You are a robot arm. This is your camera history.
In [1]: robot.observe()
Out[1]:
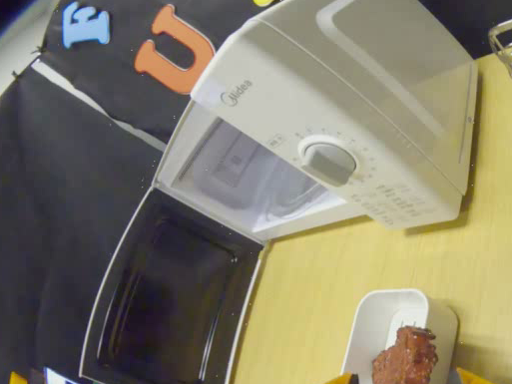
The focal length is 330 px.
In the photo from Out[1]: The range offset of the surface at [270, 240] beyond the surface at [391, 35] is 35.1 cm.
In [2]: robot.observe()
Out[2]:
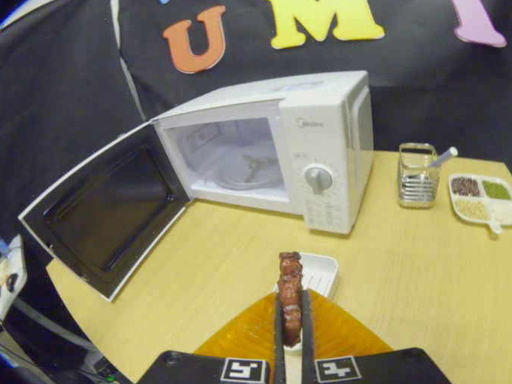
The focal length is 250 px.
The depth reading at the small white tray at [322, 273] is 31.2 cm.
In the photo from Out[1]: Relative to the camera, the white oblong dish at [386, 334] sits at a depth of 21.6 cm.
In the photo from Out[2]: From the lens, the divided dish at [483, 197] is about 33.4 cm away.
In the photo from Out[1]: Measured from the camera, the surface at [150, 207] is 53.0 cm away.
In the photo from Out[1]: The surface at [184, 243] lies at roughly 53.7 cm from the camera.
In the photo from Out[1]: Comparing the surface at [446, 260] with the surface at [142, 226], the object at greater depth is the surface at [142, 226].
